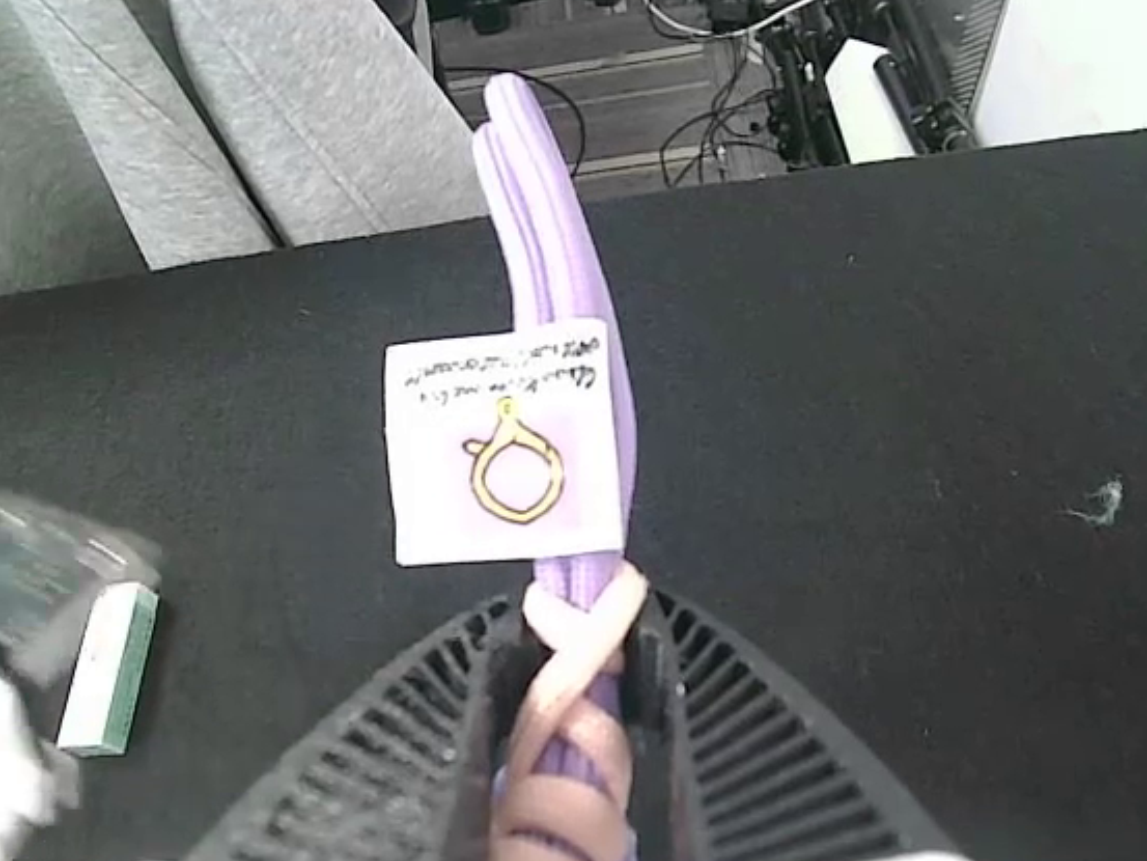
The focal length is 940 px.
(1) Checking: how far is the small green-and-white block from my camera right now?
[1] 54 centimetres
[2] 88 centimetres
[3] 21 centimetres
[4] 34 centimetres
Solution: [4]
(2) Let me know the length of the small green-and-white block.
[1] 3 centimetres
[2] 6 centimetres
[3] 29 centimetres
[4] 13 centimetres
Solution: [2]
